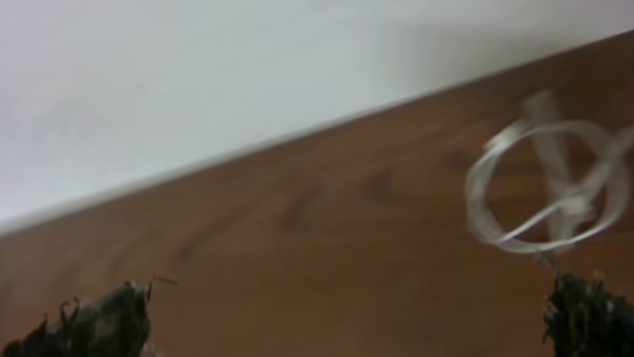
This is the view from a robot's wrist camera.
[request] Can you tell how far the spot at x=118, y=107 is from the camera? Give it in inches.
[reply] Approx. 14.9 inches.
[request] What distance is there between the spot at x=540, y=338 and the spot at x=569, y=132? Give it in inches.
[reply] Approx. 6.3 inches.
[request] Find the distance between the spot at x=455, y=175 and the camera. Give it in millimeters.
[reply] Approx. 341 millimeters.
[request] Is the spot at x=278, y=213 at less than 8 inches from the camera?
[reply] No.
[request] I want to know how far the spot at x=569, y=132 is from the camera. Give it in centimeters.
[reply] Approx. 31.1 centimeters.
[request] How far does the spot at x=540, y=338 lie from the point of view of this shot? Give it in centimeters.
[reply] Approx. 27.3 centimeters.
